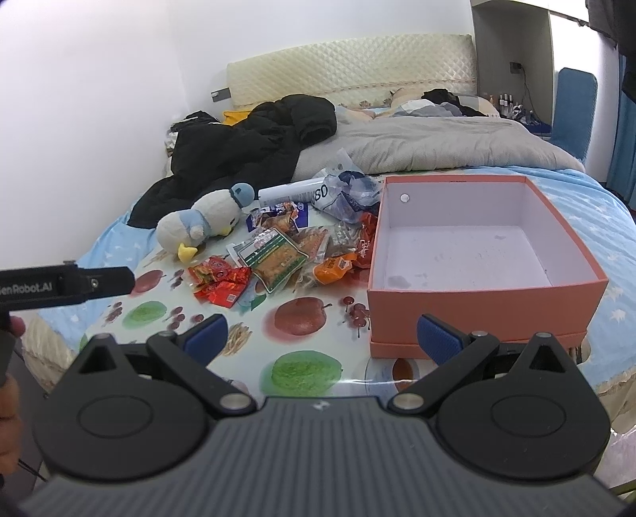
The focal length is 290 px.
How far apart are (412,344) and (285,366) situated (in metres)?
0.17

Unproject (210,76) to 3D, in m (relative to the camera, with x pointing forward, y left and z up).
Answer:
(1.956, 0.902, 1.350)

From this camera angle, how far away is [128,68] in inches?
52.79

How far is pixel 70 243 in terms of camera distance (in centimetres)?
105.8

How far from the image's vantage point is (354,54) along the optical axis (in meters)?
1.71

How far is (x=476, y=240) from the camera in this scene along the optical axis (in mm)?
530

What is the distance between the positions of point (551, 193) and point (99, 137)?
6.640 feet

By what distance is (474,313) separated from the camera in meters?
0.28

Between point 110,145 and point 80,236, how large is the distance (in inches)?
22.40

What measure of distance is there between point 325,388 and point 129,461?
1.102 feet

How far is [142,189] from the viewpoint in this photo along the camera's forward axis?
5.360ft

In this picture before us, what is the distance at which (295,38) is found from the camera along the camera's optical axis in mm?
1745

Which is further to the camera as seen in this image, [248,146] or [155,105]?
[155,105]

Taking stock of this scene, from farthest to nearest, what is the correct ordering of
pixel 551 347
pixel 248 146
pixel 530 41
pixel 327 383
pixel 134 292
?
pixel 530 41
pixel 248 146
pixel 134 292
pixel 327 383
pixel 551 347

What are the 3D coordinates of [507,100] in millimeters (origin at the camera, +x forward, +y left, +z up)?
(1667, -1363, 1073)

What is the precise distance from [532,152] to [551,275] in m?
0.57

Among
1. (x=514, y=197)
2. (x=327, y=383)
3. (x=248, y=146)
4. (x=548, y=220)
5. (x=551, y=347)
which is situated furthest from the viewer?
(x=248, y=146)

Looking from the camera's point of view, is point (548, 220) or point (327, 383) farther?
point (548, 220)

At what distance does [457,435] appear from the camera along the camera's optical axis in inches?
1.68

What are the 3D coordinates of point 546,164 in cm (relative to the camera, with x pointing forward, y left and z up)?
(71.2, -70.8, 25.5)

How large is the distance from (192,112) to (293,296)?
7.521ft

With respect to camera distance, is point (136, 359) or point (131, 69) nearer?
point (136, 359)

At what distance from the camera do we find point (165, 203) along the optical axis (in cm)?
85.2
